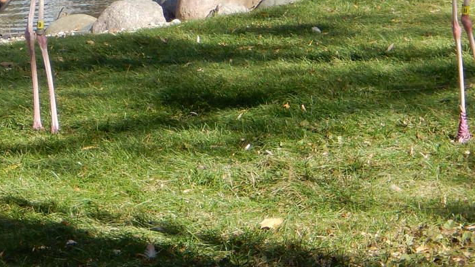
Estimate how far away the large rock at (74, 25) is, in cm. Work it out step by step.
Edges: (48, 26), (95, 22)
Physical size: about 21.8 cm
Size in pixels = sqrt((95 - 48)^2 + (26 - 22)^2) = 47 px
Focal length: about 3300 px
Depth = focal length * physical size / size in pixels = 3300 * 21.8 / 47 = 1530.6 cm
